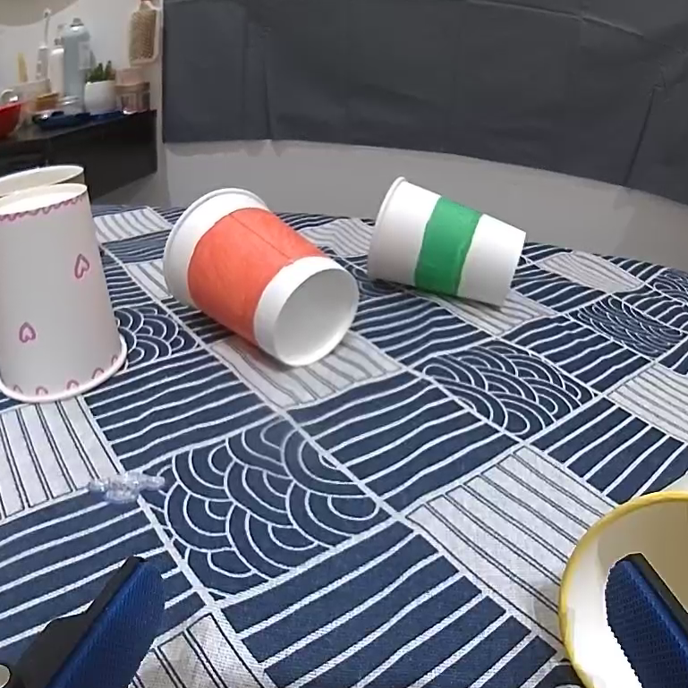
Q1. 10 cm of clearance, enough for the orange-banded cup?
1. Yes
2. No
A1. 1. Yes

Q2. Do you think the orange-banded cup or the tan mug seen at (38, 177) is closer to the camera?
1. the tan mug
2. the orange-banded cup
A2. 2. the orange-banded cup

